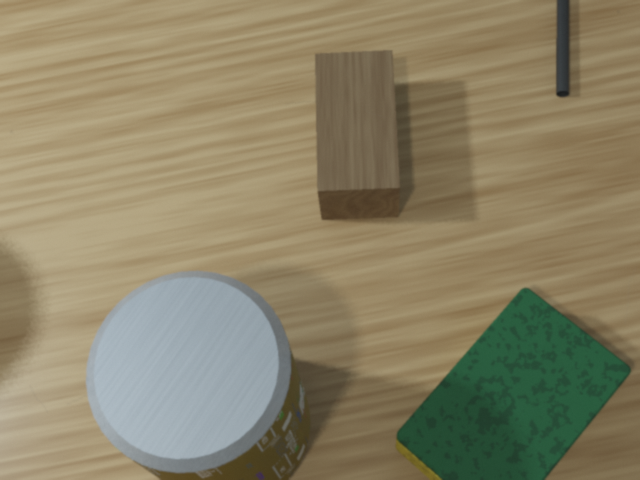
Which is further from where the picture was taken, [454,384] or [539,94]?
[539,94]

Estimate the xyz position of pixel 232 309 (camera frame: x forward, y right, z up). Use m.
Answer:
(0.346, -0.032, -0.025)

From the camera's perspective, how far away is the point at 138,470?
17.18 inches

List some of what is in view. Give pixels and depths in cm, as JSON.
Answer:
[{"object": "can", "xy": [199, 381], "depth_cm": 33.7}]

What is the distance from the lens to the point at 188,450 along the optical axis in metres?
0.33

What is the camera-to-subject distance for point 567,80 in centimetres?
49.2

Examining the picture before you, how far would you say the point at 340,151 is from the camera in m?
0.45

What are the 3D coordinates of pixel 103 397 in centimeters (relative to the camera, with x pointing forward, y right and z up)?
(33.7, -7.6, -5.5)

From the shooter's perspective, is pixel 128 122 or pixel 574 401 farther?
pixel 128 122

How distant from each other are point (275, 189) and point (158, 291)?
0.481ft

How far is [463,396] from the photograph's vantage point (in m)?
0.41

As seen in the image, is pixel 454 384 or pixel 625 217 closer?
pixel 454 384

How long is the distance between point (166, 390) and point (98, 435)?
12.3cm

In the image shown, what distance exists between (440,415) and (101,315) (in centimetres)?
17.2

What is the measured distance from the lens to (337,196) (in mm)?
452

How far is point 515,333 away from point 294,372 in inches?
4.50

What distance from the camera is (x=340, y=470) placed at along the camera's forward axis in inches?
16.97

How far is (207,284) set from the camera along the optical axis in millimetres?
351
